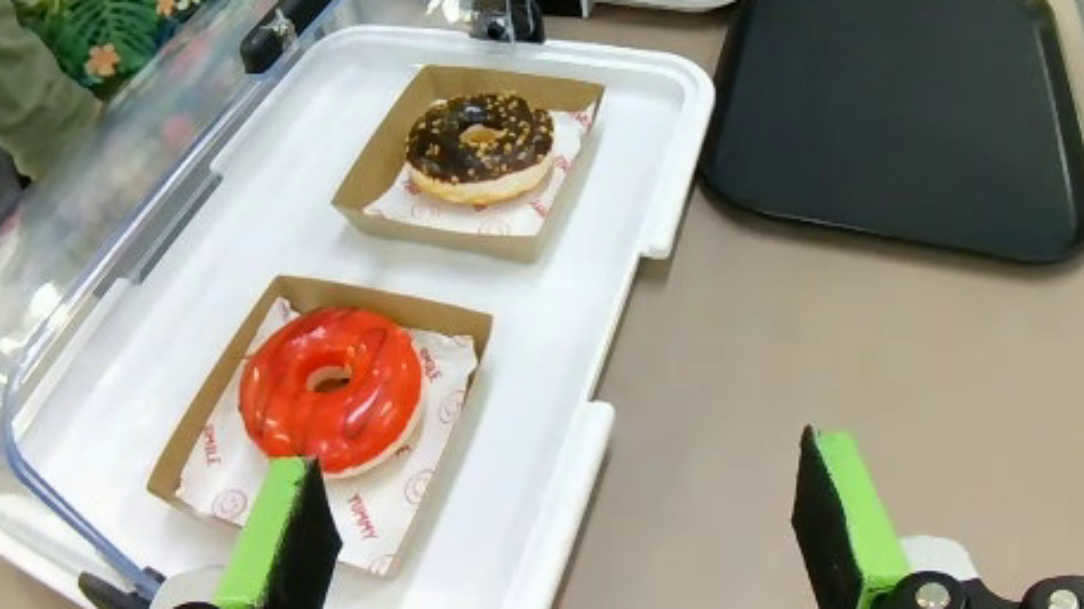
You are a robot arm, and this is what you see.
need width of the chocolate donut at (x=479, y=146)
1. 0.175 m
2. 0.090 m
2.
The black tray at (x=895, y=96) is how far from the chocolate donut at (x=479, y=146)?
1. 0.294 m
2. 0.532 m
1.
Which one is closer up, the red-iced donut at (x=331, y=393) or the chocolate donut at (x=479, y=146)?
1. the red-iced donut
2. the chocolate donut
1.
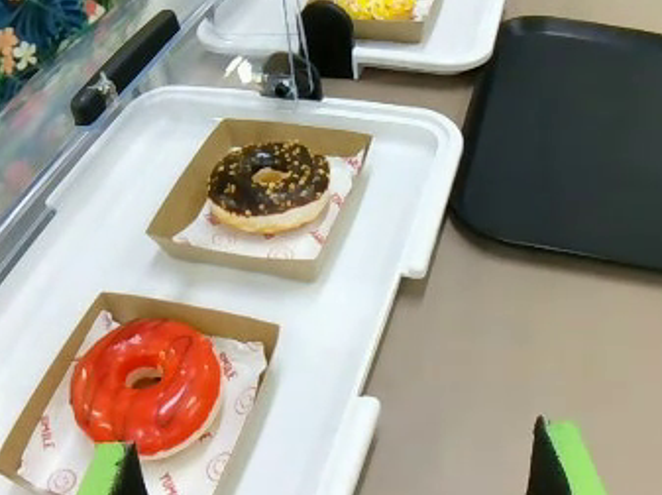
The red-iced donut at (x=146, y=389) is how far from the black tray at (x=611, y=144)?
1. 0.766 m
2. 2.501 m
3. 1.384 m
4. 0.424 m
4.
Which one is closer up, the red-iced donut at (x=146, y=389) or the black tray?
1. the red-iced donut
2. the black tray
1.
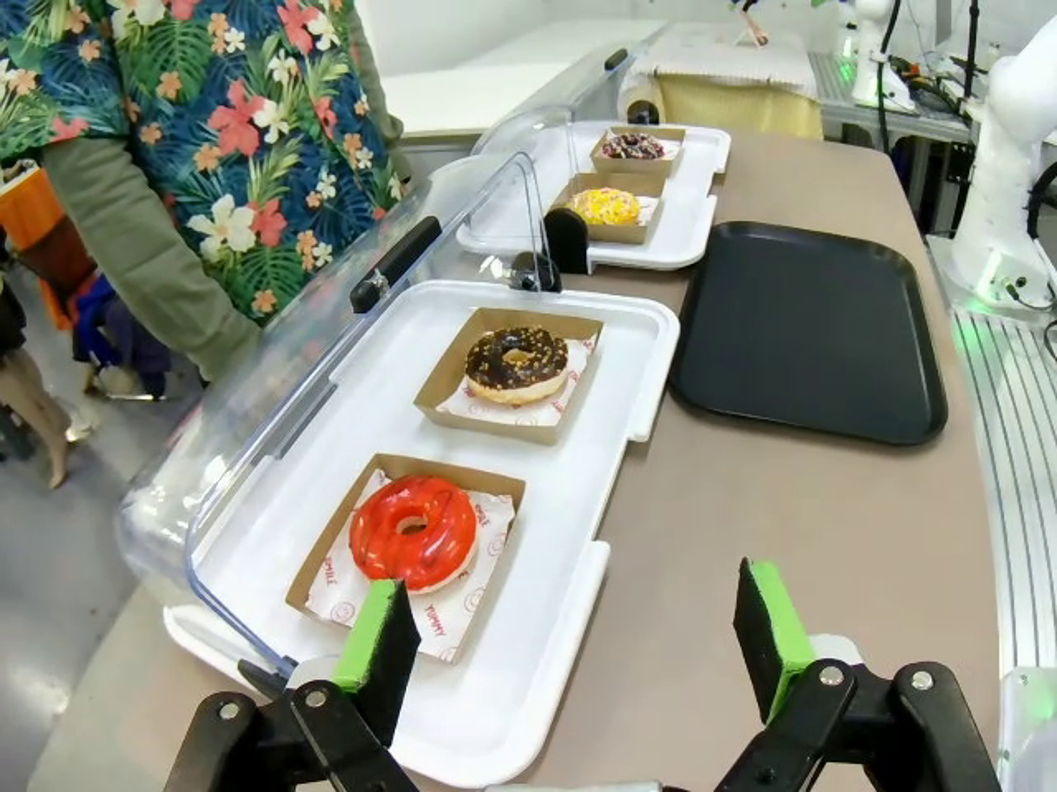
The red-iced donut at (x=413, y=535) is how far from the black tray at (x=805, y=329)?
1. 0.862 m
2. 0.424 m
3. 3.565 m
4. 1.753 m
2.
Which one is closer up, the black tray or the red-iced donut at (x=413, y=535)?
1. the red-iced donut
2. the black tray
1.
